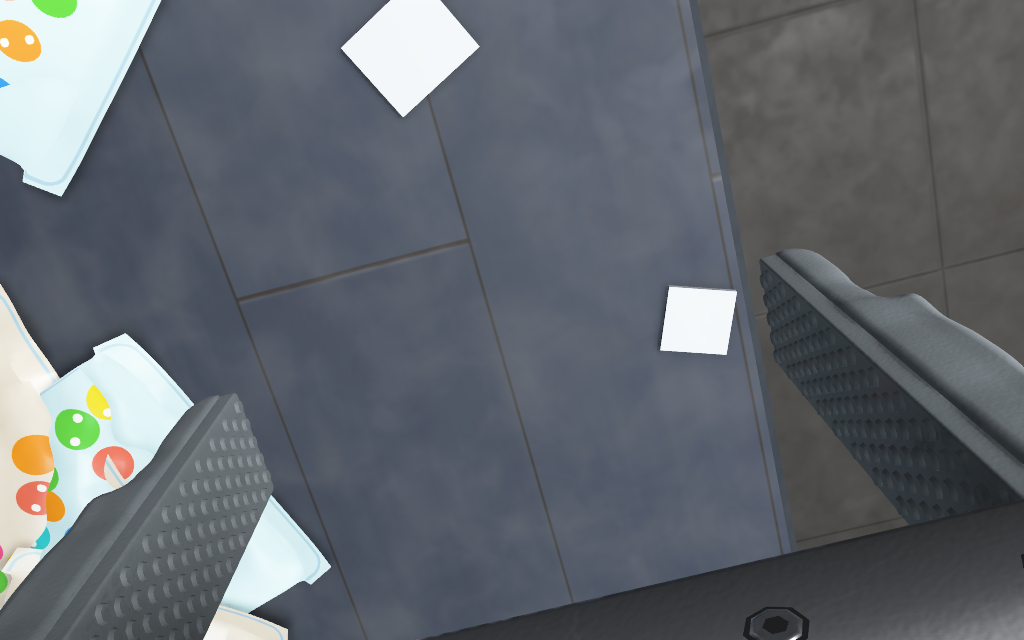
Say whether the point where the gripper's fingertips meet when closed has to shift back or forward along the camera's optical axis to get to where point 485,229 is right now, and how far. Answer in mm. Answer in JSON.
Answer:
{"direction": "forward", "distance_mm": 244}

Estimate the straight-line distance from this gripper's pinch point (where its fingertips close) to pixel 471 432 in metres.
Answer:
0.28

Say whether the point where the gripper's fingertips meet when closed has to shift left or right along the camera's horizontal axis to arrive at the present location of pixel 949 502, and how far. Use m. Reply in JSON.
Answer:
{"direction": "right", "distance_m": 0.055}

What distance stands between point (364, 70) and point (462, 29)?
0.158 feet

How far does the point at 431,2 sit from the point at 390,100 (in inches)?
1.85

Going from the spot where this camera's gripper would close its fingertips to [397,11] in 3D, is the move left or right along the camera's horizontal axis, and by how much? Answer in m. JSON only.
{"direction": "left", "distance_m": 0.050}

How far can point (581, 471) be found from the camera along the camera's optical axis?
473 millimetres

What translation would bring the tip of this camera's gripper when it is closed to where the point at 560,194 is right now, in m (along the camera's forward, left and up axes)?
(0.238, -0.024, 0.072)

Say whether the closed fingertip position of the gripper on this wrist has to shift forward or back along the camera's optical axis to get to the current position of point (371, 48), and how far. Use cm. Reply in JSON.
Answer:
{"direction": "forward", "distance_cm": 21.3}

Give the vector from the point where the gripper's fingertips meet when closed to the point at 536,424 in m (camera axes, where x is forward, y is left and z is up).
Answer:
(0.278, -0.014, -0.043)

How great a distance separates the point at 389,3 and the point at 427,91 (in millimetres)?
41

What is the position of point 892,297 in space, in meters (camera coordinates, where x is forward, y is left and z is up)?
(0.141, -0.061, 0.004)

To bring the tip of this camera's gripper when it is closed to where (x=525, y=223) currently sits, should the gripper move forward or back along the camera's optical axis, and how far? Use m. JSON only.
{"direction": "forward", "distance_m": 0.243}

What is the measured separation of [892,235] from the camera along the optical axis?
4.124 feet

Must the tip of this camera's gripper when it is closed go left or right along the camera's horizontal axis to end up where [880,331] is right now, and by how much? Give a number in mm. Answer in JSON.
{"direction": "right", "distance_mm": 56}

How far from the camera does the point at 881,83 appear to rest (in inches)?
46.77

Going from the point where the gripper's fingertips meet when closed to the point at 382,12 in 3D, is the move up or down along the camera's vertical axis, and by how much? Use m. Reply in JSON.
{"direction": "up", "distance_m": 0.149}

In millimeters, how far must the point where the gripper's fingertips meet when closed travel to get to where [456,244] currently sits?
252

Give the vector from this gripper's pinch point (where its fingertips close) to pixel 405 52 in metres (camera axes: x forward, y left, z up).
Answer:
(0.213, 0.047, 0.133)

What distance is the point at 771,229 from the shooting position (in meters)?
1.25
